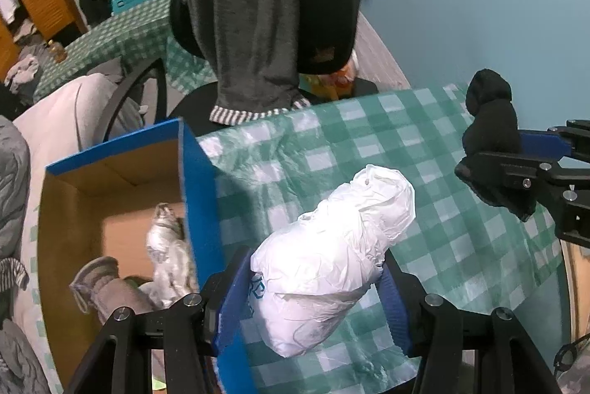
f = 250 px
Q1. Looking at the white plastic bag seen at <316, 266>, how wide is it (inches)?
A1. 1.5 inches

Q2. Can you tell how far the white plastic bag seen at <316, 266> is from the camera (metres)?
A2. 0.084 metres

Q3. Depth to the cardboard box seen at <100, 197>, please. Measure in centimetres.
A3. 27.7 centimetres

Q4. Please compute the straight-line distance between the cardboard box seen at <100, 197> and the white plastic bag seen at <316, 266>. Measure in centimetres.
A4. 36.7 centimetres

